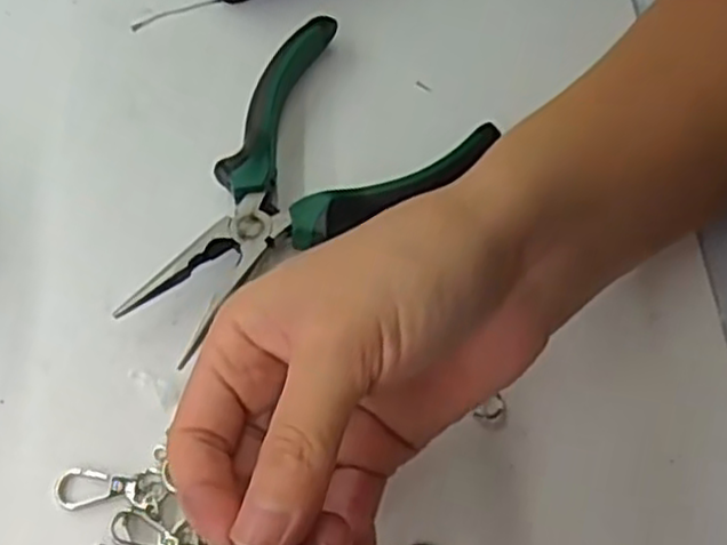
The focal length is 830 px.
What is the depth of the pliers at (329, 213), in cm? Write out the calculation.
Opposite edges: (323, 14), (124, 316)
Actual size parallel to the image plane: about 14.0 cm
Size in the image = sqrt((323 - 124)^2 + (316 - 14)^2) = 362 px
Depth = focal length * actual size / size in the image = 830 * 14.0 / 362 = 32.1 cm
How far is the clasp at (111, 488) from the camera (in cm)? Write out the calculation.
Opposite edges: (53, 488), (170, 491)
Actual size parallel to the image plane: about 4.0 cm
Size in the image = sqrt((170 - 53)^2 + (491 - 488)^2) = 117 px
Depth = focal length * actual size / size in the image = 830 * 4.0 / 117 = 28.4 cm
